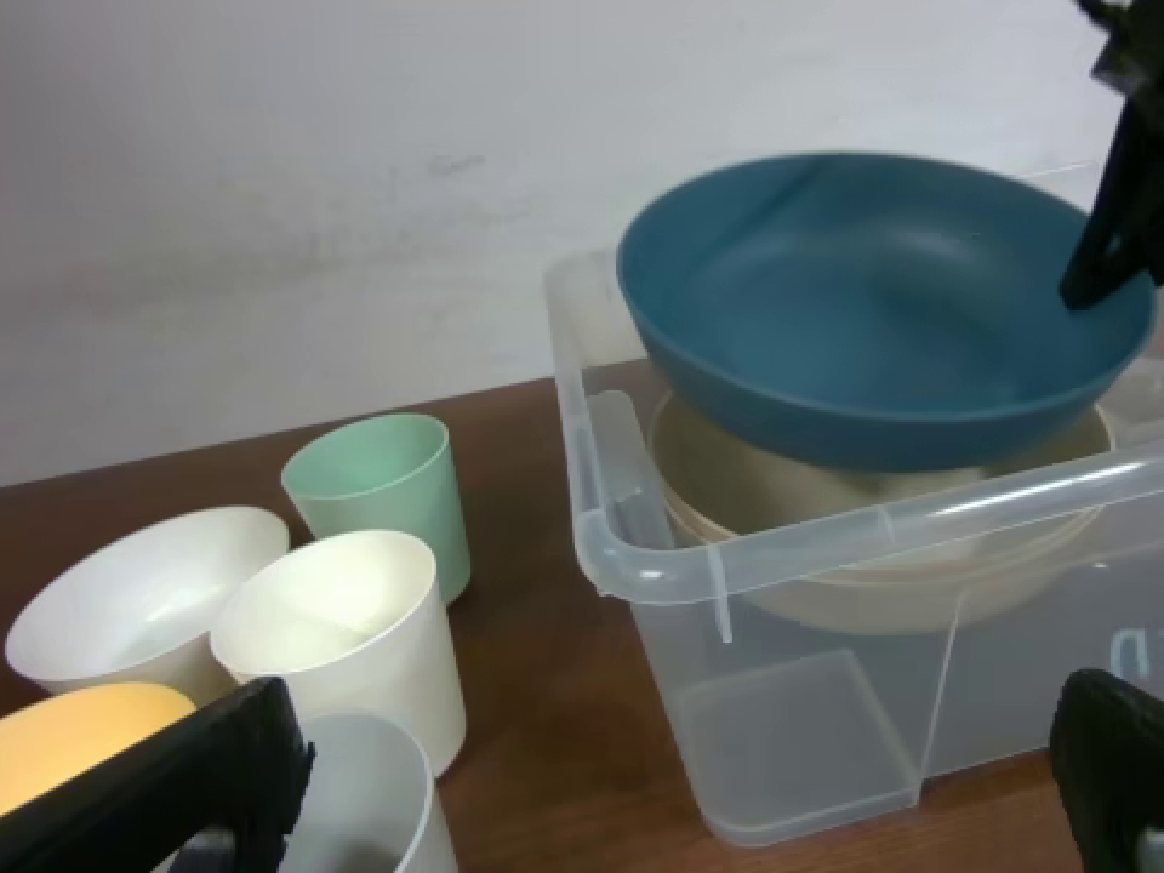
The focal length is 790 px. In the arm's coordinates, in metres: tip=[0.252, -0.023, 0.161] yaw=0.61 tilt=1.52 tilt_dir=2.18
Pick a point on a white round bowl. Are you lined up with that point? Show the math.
White round bowl: at (110, 626)
Going straight down, the gripper lands: below the image
Gap right in the image ≈ -0.313 m
Gap up in the image ≈ 0.232 m
Image right, in the arm's axes = (cos(yaw), sin(yaw)) = (cos(0.61), sin(0.61)) = (0.820, 0.573)
Image up, in the arm's axes = (-sin(yaw), cos(yaw)) = (-0.573, 0.820)
Move = gap right * image right + gap up * image up = -0.313 * (0.820, 0.573) + 0.232 * (-0.573, 0.820) = (-0.390, 0.011) m
Target = tip + move = (0.252, -0.023) + (-0.390, 0.011) = (-0.138, -0.012) m
Length of the move = sqrt((-0.390)^2 + 0.011^2) = 0.390 m
Lined up (within 0.02 m)? 0.390 >= 0.02, so no
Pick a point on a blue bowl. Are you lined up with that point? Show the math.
Blue bowl: at (859, 326)
Going straight down, the gripper lands: below the image
Gap right in the image ≈ 0.072 m
Gap up in the image ≈ 0.271 m
Image right, in the arm's axes = (cos(yaw), sin(yaw)) = (cos(0.61), sin(0.61)) = (0.820, 0.573)
Image up, in the arm's axes = (-sin(yaw), cos(yaw)) = (-0.573, 0.820)
Move = gap right * image right + gap up * image up = 0.072 * (0.820, 0.573) + 0.271 * (-0.573, 0.820) = (-0.096, 0.263) m
Target = tip + move = (0.252, -0.023) + (-0.096, 0.263) = (0.156, 0.240) m
Length of the move = sqrt((-0.096)^2 + 0.263^2) = 0.280 m
Lined up (within 0.02 m)? 0.280 >= 0.02, so no
